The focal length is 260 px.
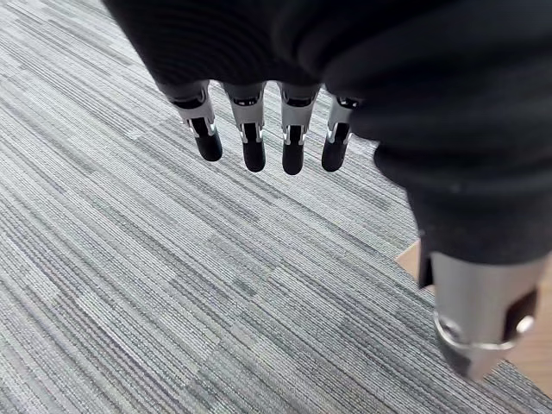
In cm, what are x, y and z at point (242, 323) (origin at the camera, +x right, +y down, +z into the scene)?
(-7.1, 18.7, 45.0)

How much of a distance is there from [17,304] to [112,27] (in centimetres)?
88.2

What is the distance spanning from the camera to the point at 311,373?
419mm

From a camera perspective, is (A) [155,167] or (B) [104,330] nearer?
(B) [104,330]

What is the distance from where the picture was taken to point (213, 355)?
422 millimetres

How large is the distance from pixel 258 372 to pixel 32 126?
766 mm

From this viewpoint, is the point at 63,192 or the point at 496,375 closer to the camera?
the point at 496,375

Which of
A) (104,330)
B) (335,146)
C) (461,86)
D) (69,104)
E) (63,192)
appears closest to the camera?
(461,86)

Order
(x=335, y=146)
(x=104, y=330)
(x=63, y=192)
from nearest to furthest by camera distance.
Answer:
(x=335, y=146)
(x=104, y=330)
(x=63, y=192)

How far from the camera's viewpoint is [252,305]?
0.465 m

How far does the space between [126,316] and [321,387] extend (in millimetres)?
340

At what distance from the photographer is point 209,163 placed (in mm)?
621

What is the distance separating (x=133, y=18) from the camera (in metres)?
0.053

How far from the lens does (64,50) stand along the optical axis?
78.5 centimetres

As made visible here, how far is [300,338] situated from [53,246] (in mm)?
486

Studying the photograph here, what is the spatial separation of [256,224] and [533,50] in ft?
1.717

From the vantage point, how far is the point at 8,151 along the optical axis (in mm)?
589

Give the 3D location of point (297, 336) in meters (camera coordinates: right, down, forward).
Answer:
(0.023, 0.208, 0.445)

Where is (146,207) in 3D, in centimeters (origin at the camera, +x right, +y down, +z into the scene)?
(-28.8, -1.3, 54.8)

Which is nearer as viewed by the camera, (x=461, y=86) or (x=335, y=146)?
(x=461, y=86)

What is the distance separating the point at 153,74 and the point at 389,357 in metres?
0.507

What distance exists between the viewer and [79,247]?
0.495m

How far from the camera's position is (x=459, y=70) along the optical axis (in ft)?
0.129
